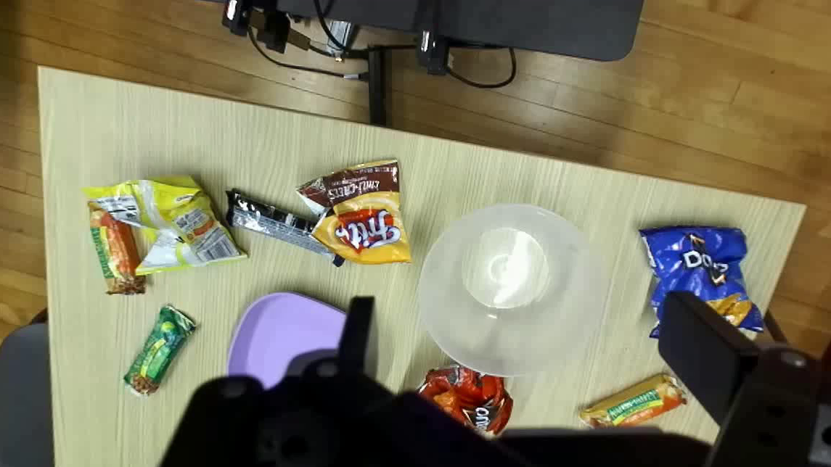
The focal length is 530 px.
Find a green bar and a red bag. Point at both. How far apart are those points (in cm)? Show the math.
Green bar: at (160, 349), depth ≈ 70.1 cm
Red bag: at (474, 398), depth ≈ 66.8 cm
Offset across the image ≈ 41.3 cm
Depth offset = 70.1 − 66.8 = 3.3 cm
Straight-line distance = √(offset across the image² + depth offset²) = √(41.3² + 3.3²) = 41.4 cm
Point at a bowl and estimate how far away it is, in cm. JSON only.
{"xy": [510, 289], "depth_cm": 66.2}
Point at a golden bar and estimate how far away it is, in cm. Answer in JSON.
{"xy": [635, 400], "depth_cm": 68.5}
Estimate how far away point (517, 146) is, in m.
1.385
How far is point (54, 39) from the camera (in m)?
1.407
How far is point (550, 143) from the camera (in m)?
1.375
